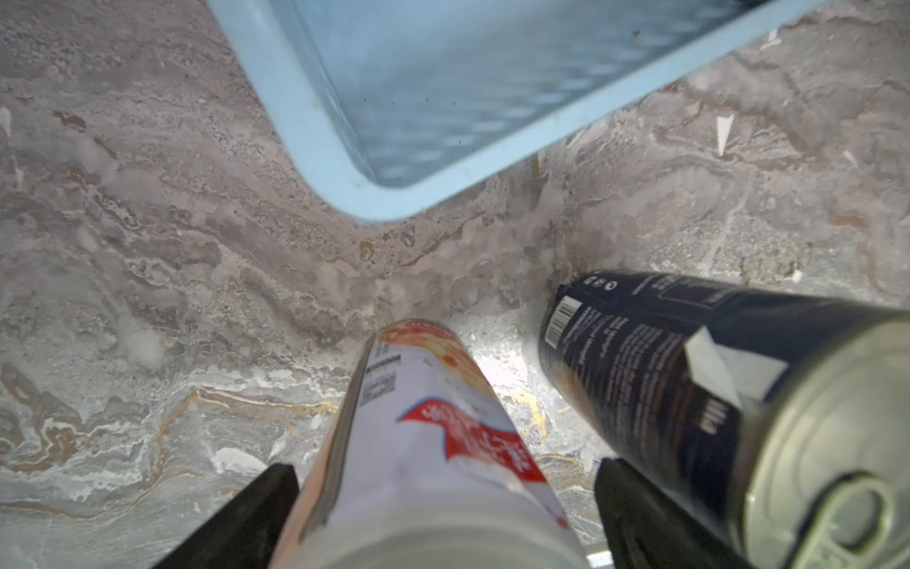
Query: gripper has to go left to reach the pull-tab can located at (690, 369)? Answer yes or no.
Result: No
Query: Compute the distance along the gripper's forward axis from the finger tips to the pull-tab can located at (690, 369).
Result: 6 mm
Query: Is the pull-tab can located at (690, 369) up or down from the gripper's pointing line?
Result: Up
